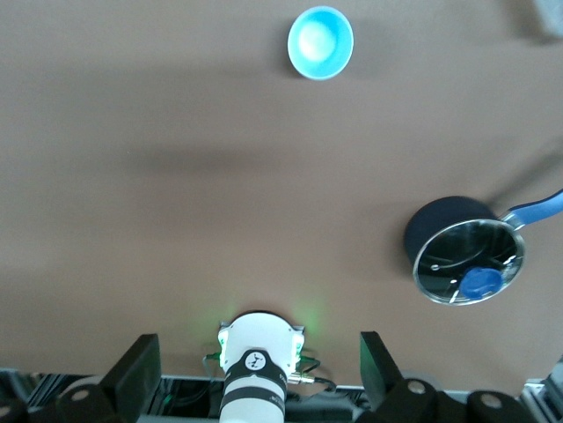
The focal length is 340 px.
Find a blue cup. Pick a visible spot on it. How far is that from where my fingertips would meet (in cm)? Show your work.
Where the fingertips would meet: at (261, 337), depth ≈ 16.4 cm
Blue cup: at (321, 37), depth ≈ 43.4 cm
Forward = object depth − fingertip depth = 43.4 − 16.4 = 27.0 cm
Right of the fingertips ≈ 5.9 cm
Down from the fingertips ≈ -28.4 cm
Straight-line distance = √(forward² + right² + down²) = √(27.0² + 5.9² + (-28.4)²) = 39.6 cm
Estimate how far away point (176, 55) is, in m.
0.47
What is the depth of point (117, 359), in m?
0.83
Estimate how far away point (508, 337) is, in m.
0.73
